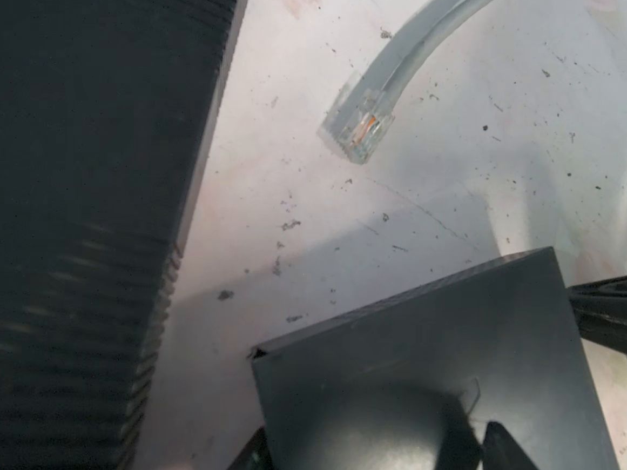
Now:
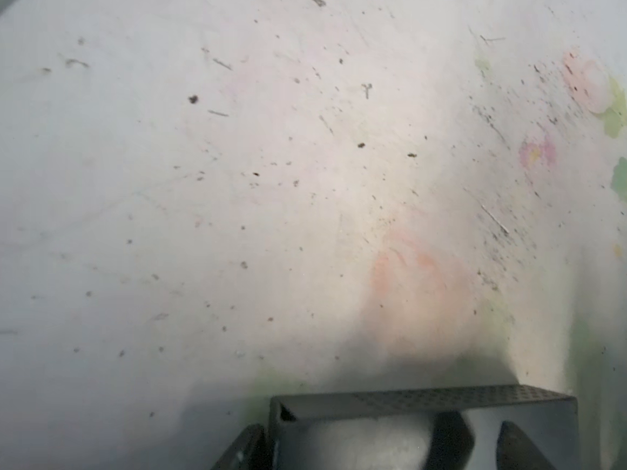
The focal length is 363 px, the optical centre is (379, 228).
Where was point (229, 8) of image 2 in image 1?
[502, 73]
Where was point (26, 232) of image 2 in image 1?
[414, 191]
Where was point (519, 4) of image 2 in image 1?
out of view
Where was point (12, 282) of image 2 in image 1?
[408, 219]
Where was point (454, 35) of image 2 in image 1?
[622, 106]
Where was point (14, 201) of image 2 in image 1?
[409, 172]
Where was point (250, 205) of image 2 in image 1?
[512, 201]
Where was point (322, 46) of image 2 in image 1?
[548, 103]
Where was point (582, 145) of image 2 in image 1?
out of view
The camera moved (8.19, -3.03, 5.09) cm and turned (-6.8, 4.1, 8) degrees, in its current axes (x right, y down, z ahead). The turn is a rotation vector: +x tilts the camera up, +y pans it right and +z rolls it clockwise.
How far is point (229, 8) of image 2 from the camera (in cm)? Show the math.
Same point in image 1: (502, 73)
Lens distortion: small, but non-square pixels can throw off triangulation
Estimated depth ≈ 11.4 cm
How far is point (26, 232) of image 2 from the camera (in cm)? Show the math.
Same point in image 1: (414, 191)
Lens distortion: small
With the camera's turn undone = (414, 191) rotated by (6.8, -4.1, -8) degrees = (380, 144)
Shift in x = 380 − 26 = 354 px
Pixels from centre = 380 − 379 = 1 px
Depth = (focal length × move right − pixels from centre × move ahead) ÷ shift = (363 × 8.19 − 1 × 5.09) ÷ 354 = (2972.97 − 5.09) ÷ 354 = 2967.88 ÷ 354 = 8.4 cm
